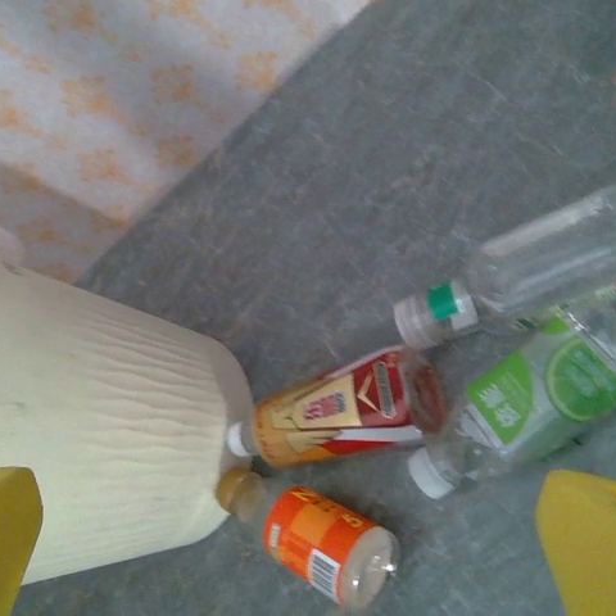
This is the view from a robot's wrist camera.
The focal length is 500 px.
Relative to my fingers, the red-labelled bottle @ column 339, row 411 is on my right.
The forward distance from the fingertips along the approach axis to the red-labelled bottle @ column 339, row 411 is 21.8 cm.
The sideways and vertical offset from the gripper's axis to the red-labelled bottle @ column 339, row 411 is 3.6 cm right and 15.2 cm down.
